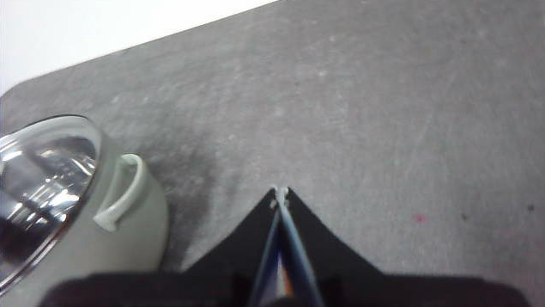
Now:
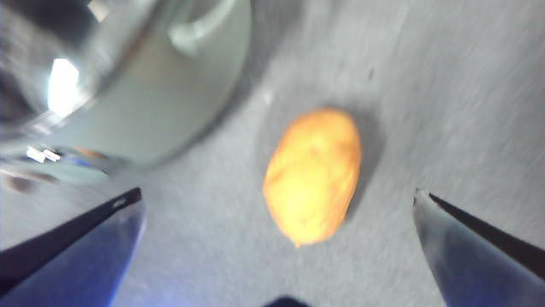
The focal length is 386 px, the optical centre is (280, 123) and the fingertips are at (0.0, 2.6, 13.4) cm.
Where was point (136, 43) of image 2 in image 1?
[67, 222]
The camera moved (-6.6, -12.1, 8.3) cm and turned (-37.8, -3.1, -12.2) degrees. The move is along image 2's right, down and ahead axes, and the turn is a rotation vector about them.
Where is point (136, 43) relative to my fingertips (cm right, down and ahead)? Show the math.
Match in image 1: (67, 222)
Lens distortion: small
With the camera's turn undone = (67, 222) rotated by (37.8, 3.1, 12.2) degrees = (87, -92)
Disparity in y = -92 − 43 = -135 px
Pixels from centre = -92 − 123 = -215 px
Depth = (focal length × move down − pixels from centre × move ahead) / disparity = (386 × (-12.1) − (-215) × 8.3) / (-135) = (-4670.6 − (-1784.5)) / (-135) = -2886.1 / (-135) = 21.4 cm
Right of the camera = (x − centre x) × depth / focal length = (136 − 280) × 21.4 / 386 = -8.0 cm
Down from the camera = (y − centre y) × depth / focal length = (43 − 123) × 21.4 / 386 = -4.4 cm
From the fingertips = (right, down, depth) − fingertips = (-8.0, -4.4, 21.4) − (0.0, 2.6, 13.4) = (-8.0, -7.0, 8.0) cm
Between the fingers? no
